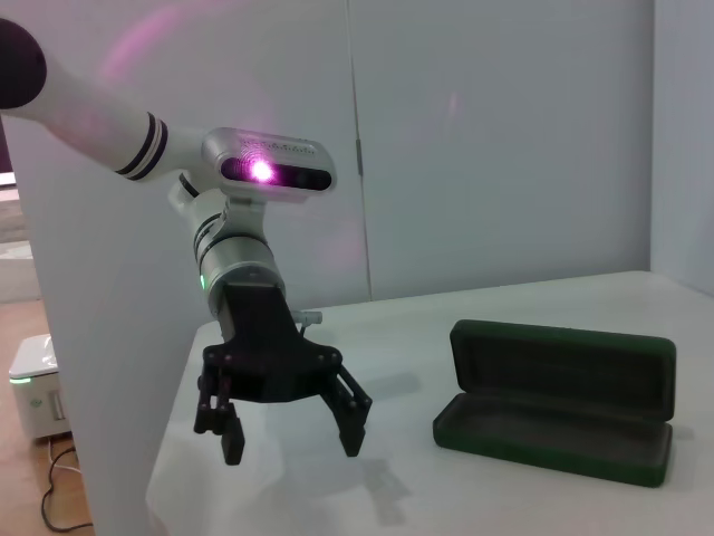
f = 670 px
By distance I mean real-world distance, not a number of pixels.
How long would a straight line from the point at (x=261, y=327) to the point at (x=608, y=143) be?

Around 61.2 cm

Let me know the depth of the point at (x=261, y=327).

Around 42.0 cm

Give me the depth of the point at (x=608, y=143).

Around 86.3 cm

